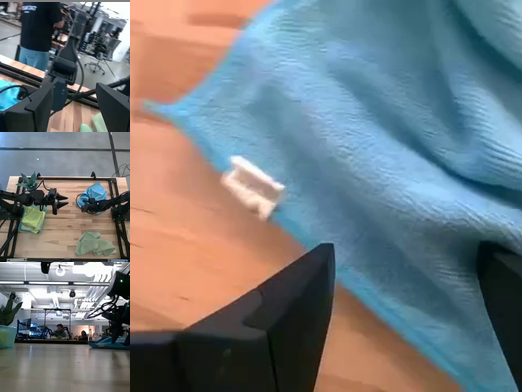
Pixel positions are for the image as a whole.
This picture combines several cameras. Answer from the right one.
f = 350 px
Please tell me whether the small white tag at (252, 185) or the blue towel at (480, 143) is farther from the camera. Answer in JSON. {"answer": "small white tag"}
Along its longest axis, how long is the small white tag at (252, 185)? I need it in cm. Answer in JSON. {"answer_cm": 2}
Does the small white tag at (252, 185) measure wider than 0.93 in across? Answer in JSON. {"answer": false}
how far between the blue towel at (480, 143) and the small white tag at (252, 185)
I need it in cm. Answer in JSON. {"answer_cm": 8}
